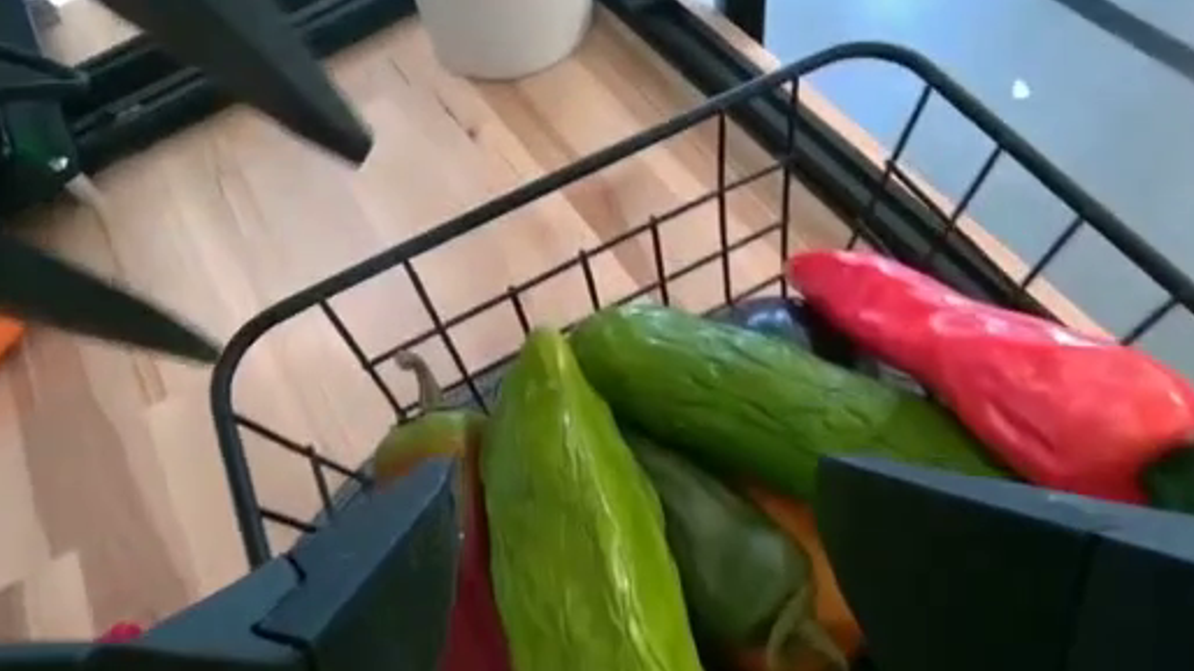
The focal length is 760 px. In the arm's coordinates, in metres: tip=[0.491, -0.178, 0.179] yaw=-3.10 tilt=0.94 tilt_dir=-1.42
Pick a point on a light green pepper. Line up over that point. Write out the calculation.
Light green pepper: at (593, 565)
Where the gripper would land: (667, 613)
Offset right in the image ≈ -0.017 m
Offset up in the image ≈ 0.011 m
Image right, in the arm's axes = (cos(yaw), sin(yaw)) = (cos(-3.10), sin(-3.10)) = (-0.999, -0.042)
Image up, in the arm's axes = (-sin(yaw), cos(yaw)) = (0.042, -0.999)
Move = offset right × image right + offset up × image up = -0.017 × (-0.999, -0.042) + 0.011 × (0.042, -0.999) = (0.017, -0.010) m
New position = tip + move = (0.491, -0.178) + (0.017, -0.010) = (0.508, -0.188) m
Length of the move = √(0.017² + (-0.010)²) = 0.01972 m
Already lined up (within 0.02 m)? 0.01972 < 0.02, so yes
